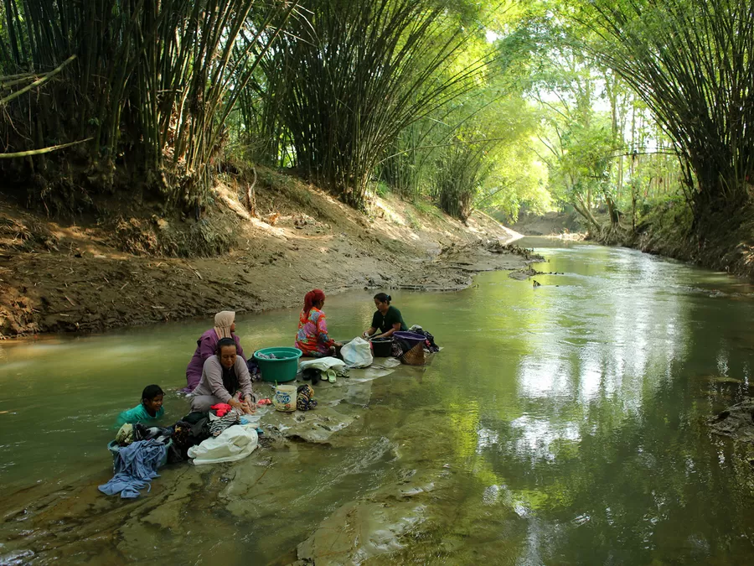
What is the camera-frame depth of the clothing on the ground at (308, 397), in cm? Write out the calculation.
Edge pixels: (306, 384), (306, 410)
True span across the view ≈ 21.2 cm
Span in pixels = 410 - 384 = 26 px
Focal length ≈ 560 px
Distance from the camera = focal length · true span / span in pixels = 560 · 21.2 / 26 = 456.6 cm
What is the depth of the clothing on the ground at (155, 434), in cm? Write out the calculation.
Edge pixels: (133, 432), (172, 433)
True span across the view ≈ 24.9 cm
Span in pixels = √((172 - 133)² + (433 - 432)²) = 39 px
Distance from the camera = focal length · true span / span in pixels = 560 · 24.9 / 39 = 357.5 cm
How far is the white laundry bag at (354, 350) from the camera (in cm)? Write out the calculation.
Edge pixels: (340, 352), (372, 352)
True span across the view ≈ 32.4 cm
Span in pixels = 372 - 340 = 32 px
Distance from the camera = focal length · true span / span in pixels = 560 · 32.4 / 32 = 567.0 cm
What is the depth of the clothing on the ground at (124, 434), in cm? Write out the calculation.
Edge pixels: (124, 423), (124, 446)
True span across the view ≈ 13.9 cm
Span in pixels = 446 - 423 = 23 px
Distance from the camera = focal length · true span / span in pixels = 560 · 13.9 / 23 = 338.4 cm
